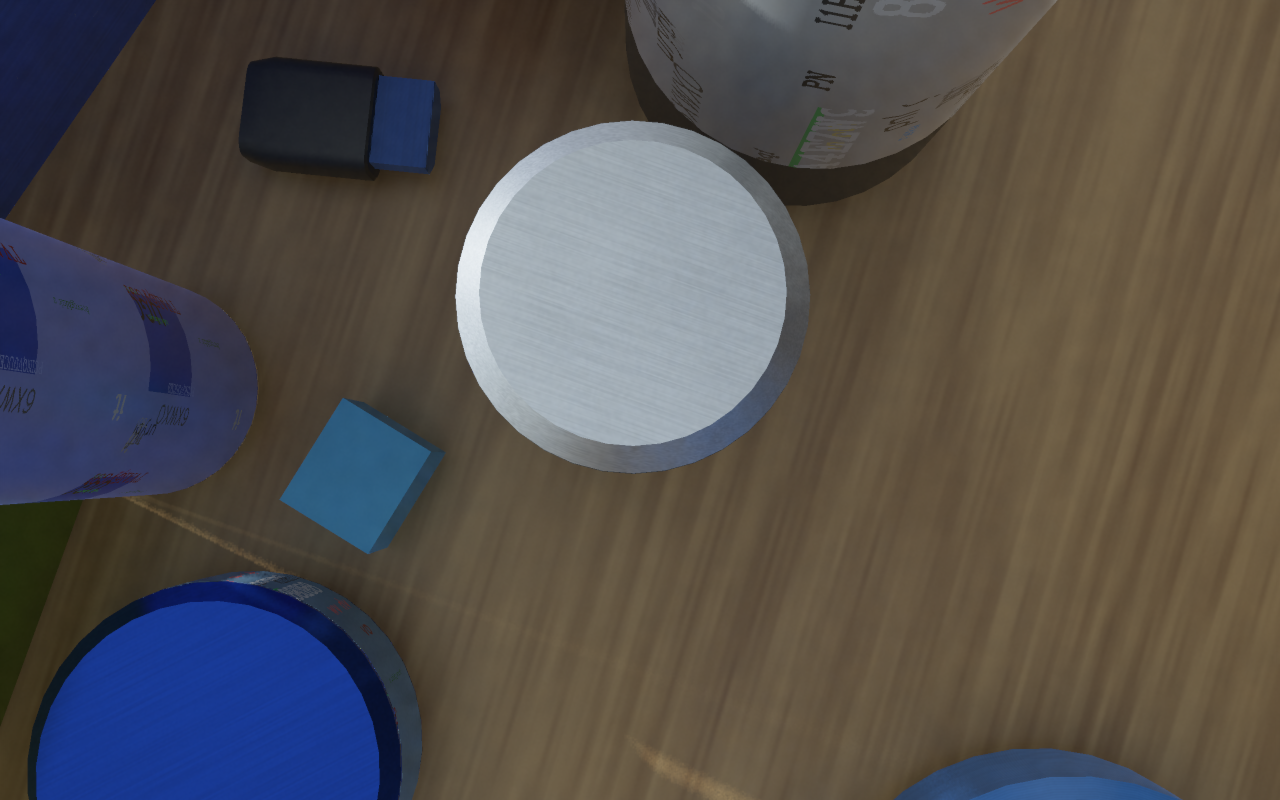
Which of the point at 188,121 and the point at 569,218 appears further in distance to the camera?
the point at 188,121

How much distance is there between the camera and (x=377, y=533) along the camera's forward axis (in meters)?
0.286

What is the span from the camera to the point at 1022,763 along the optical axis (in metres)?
0.289

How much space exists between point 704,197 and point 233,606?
158 mm

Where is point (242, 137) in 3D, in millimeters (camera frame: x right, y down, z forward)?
(-98, -65, 298)

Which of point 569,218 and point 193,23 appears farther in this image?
point 193,23

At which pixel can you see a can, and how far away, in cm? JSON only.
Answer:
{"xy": [632, 297], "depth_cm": 17.7}

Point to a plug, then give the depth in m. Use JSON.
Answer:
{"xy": [337, 119], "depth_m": 0.297}

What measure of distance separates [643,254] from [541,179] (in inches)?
0.73

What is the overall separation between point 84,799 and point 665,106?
0.672 ft

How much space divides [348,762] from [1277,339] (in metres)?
0.252

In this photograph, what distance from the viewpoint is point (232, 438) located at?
29.6cm

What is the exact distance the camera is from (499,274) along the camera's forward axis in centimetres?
17.7

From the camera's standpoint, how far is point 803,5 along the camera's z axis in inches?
7.21

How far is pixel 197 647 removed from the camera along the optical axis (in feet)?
0.894

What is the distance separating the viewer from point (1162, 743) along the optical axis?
0.306 m

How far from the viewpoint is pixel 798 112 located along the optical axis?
233mm

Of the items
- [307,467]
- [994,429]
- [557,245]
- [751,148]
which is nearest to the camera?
[557,245]

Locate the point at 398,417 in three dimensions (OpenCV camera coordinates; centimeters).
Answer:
(-6.2, 0.4, 31.0)
